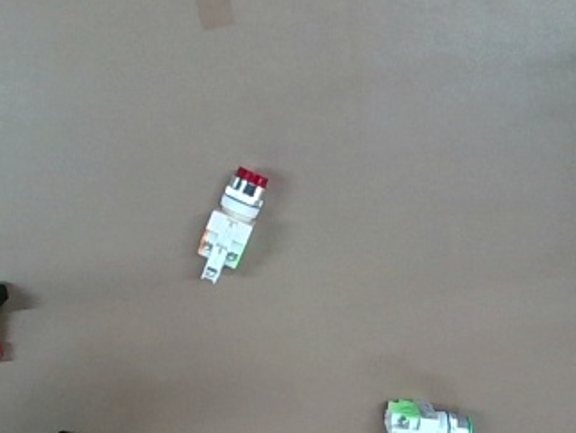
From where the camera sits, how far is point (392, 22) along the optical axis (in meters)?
0.501

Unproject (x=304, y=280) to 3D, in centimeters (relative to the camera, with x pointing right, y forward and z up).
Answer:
(1.3, 52.5, -4.9)

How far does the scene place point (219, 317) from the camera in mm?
531

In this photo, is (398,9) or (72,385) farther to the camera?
(72,385)

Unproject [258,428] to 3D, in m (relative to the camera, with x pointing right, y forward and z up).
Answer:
(-0.024, 0.541, -0.169)

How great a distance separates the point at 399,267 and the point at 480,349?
92 mm

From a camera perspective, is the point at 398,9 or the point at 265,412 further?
the point at 265,412

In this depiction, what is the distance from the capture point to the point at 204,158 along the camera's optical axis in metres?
0.516

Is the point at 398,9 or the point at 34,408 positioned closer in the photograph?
the point at 398,9

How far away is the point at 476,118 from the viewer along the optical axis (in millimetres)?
507

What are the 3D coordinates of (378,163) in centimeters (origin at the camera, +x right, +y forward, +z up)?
(6.6, 51.3, 3.8)

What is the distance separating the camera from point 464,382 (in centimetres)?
53.1

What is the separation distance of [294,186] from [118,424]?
0.236 meters

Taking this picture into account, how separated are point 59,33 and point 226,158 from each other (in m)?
0.146

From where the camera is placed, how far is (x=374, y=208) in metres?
0.517

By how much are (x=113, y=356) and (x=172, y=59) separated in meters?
0.229

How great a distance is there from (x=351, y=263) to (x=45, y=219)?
232mm

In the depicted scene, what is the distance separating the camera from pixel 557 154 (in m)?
0.508

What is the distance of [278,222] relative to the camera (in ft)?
1.708

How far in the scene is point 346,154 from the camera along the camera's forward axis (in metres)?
0.513

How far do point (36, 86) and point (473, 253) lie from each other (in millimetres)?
342
